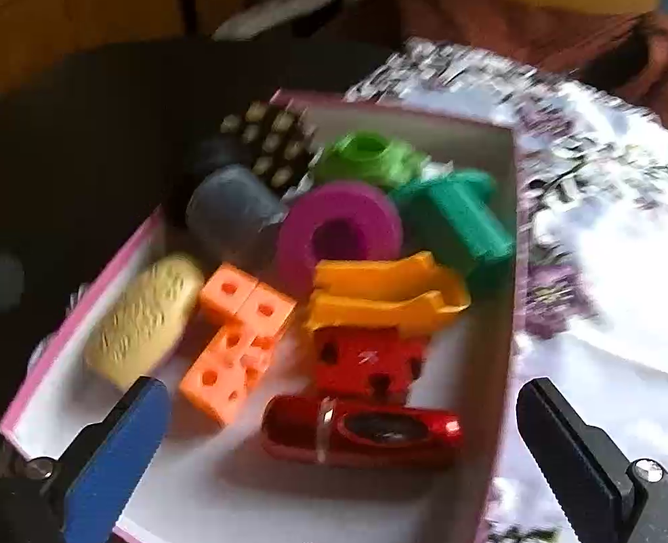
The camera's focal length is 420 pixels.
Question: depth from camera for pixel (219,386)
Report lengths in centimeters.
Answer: around 16.0 cm

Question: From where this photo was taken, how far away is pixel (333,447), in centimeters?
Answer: around 14.2 cm

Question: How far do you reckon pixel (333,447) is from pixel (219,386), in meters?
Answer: around 0.052 m

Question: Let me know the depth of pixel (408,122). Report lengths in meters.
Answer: around 0.289 m

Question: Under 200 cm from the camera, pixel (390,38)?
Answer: yes

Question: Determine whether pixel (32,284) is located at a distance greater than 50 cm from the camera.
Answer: no

